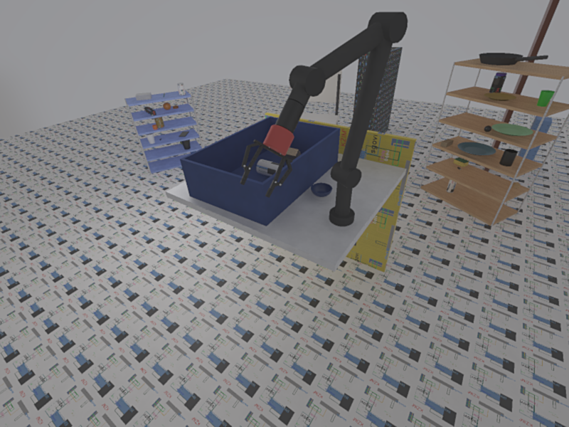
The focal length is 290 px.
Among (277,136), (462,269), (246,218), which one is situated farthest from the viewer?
(462,269)

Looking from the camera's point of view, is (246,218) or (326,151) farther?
(326,151)

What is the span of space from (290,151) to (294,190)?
0.338 metres

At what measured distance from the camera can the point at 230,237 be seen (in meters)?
2.070

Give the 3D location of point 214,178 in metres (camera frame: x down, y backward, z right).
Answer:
(-0.129, -1.063, -0.256)

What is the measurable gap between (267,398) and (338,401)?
11.66 inches

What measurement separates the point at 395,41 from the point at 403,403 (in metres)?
1.301

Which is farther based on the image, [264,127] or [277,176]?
[264,127]

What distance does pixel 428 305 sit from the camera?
1551 millimetres

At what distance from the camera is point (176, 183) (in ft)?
9.006

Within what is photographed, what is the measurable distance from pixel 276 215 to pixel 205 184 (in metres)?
0.302

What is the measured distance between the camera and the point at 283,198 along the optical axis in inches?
42.55

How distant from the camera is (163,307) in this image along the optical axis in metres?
1.601

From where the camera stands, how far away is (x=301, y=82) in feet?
2.444

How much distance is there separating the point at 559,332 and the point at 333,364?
3.644ft

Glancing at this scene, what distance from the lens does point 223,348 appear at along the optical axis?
139.5 cm

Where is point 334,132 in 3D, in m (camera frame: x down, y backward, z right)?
(-0.366, -1.306, 0.225)

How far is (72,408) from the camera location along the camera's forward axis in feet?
3.952

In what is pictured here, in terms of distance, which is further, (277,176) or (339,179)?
(339,179)

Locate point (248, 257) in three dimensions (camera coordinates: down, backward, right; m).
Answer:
(0.286, -1.898, -0.234)

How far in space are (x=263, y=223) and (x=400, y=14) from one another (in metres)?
0.716

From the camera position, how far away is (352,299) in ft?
5.241

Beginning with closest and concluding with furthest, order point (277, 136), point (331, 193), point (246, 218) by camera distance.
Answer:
1. point (277, 136)
2. point (246, 218)
3. point (331, 193)
